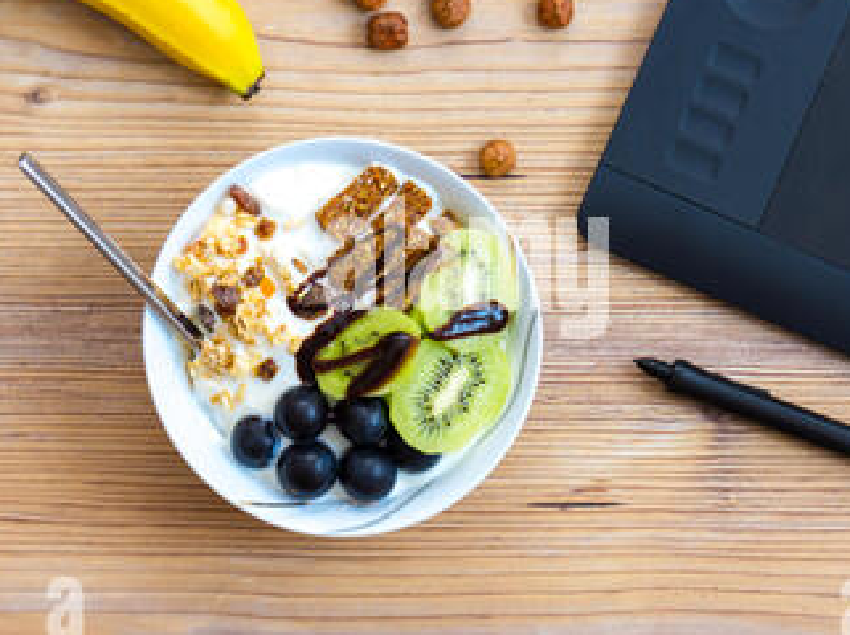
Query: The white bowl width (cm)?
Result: About 15.1 cm
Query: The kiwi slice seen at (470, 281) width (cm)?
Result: About 4.7 cm
